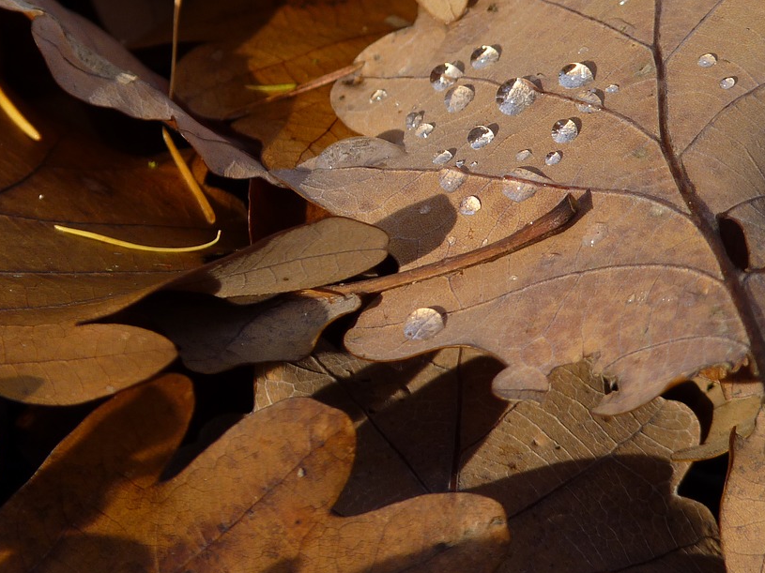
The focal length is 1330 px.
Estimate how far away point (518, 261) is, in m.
0.155
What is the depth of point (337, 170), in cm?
17.0
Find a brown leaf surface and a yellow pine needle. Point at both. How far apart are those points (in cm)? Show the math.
Brown leaf surface: at (649, 143), depth ≈ 15.9 cm
Yellow pine needle: at (135, 245), depth ≈ 16.6 cm
Difference across the image ≈ 6.5 cm
Depth difference = 16.6 - 15.9 = 0.7 cm
Distance = sqrt(difference across the image^2 + depth difference^2) = sqrt(6.5^2 + 0.7^2) = 6.5 cm
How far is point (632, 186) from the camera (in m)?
0.155
